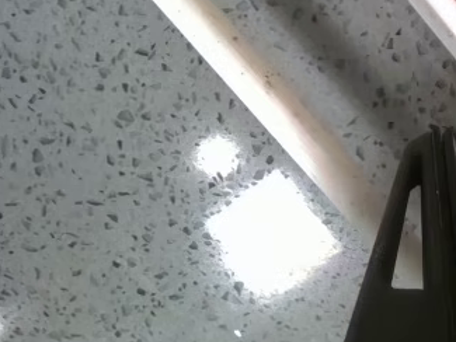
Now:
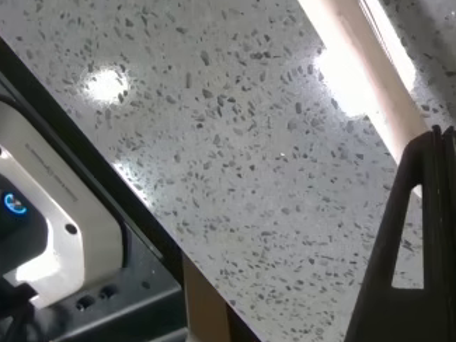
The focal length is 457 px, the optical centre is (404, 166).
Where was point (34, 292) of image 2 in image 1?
out of view
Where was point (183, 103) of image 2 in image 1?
out of view
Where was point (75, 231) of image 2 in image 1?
out of view
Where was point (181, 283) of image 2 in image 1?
out of view
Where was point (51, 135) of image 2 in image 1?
out of view
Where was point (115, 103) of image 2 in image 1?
out of view
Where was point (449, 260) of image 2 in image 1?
on the gripper
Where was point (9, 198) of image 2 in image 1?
out of view
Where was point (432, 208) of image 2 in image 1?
on the gripper
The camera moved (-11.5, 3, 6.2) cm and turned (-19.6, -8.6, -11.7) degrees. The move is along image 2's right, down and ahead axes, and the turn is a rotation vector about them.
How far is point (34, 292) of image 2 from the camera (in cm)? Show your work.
In image 1: out of view, so can't triangulate
Depth by eye ~ 31.8 cm
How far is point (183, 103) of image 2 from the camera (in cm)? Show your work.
In image 1: out of view, so can't triangulate
Depth by eye ~ 17.6 cm
